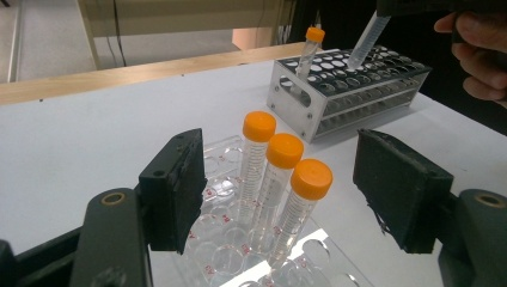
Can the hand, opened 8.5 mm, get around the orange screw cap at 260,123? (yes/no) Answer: No
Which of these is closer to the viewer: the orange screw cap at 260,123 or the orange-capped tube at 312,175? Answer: orange-capped tube
